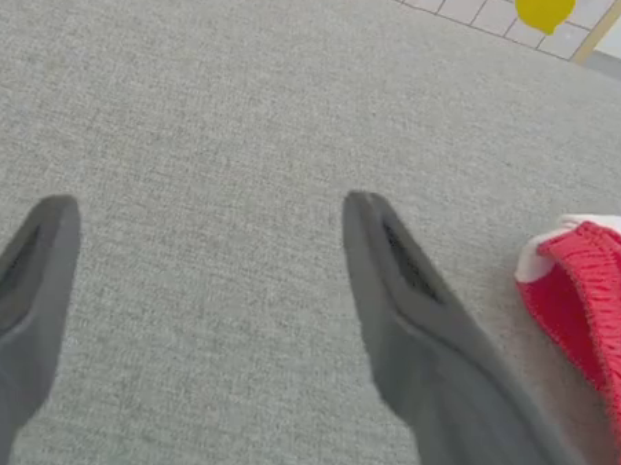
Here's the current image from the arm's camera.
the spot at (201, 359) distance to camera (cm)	19
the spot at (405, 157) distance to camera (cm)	28
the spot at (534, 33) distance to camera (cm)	94
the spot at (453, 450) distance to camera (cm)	8
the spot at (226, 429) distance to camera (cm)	18
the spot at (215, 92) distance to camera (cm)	26
